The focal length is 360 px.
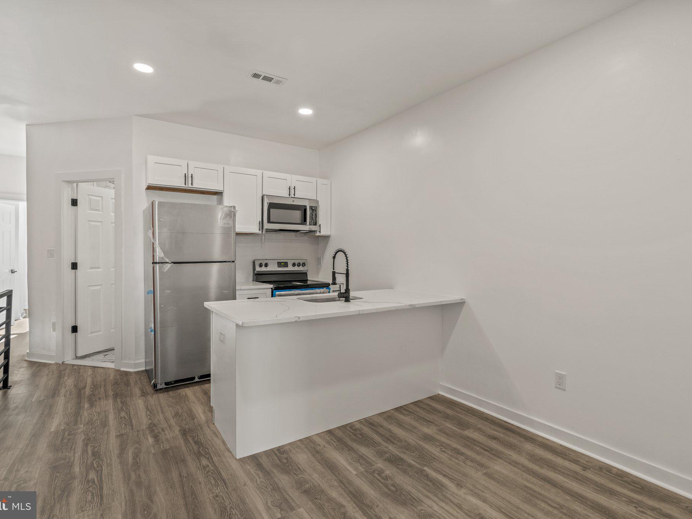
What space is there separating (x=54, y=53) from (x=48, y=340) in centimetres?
307

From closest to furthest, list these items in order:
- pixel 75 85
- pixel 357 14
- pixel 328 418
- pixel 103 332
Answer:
pixel 357 14 → pixel 328 418 → pixel 75 85 → pixel 103 332

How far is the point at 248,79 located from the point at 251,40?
557 mm

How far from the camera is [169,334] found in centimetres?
325

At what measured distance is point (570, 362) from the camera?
233 cm

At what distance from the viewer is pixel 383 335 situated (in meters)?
2.78

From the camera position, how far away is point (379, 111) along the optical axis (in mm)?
3565

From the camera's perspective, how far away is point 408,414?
2746 mm

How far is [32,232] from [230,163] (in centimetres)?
229

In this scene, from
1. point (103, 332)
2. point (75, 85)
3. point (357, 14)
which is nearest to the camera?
point (357, 14)

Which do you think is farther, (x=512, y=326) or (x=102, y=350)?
(x=102, y=350)

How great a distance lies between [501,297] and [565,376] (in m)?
0.65

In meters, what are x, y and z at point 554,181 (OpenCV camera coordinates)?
(1.39, -0.52, 2.40)

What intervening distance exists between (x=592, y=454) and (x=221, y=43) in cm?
353

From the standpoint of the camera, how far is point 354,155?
4267mm

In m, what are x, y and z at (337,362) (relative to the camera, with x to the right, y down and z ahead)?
(-0.06, 0.73, 2.54)

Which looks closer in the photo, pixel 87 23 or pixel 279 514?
pixel 279 514

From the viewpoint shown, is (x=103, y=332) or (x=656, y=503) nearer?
(x=656, y=503)

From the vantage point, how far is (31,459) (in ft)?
6.81

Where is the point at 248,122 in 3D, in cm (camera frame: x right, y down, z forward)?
(-105, -148, 386)

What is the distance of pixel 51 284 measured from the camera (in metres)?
3.96

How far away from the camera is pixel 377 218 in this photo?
394cm

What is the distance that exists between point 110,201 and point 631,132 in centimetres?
518
